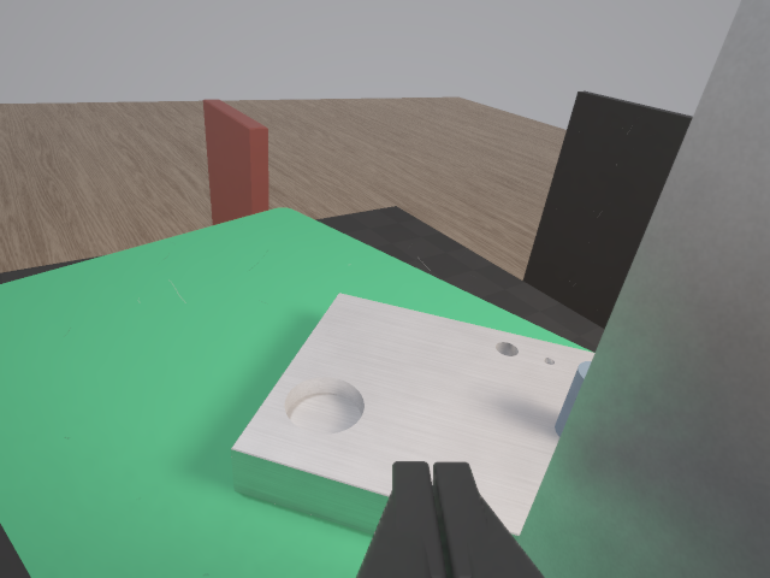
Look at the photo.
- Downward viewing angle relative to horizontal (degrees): 31
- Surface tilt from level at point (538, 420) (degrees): 0
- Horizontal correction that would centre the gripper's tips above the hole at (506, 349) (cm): 18.0
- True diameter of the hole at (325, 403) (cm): 4.0
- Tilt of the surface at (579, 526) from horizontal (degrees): 90
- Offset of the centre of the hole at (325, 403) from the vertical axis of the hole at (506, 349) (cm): 12.4
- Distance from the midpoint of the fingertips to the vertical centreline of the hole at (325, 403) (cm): 10.9
